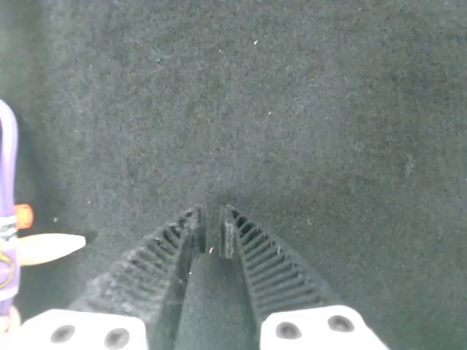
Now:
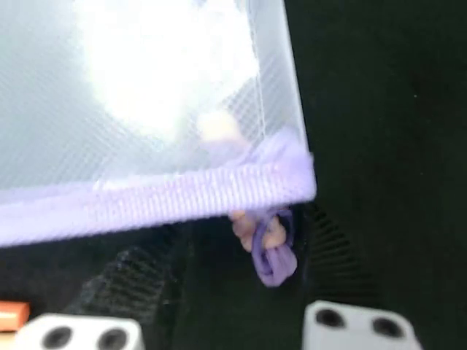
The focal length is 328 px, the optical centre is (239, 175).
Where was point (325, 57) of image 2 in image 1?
out of view
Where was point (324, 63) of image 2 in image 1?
out of view
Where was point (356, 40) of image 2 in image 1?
out of view
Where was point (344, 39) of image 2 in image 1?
out of view
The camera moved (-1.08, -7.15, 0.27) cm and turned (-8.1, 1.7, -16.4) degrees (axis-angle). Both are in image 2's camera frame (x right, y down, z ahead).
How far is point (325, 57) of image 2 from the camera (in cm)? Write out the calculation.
In image 1: out of view, so can't triangulate
Estimated depth ≈ 12.7 cm
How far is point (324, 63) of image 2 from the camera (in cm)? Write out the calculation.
In image 1: out of view, so can't triangulate
Estimated depth ≈ 12.7 cm
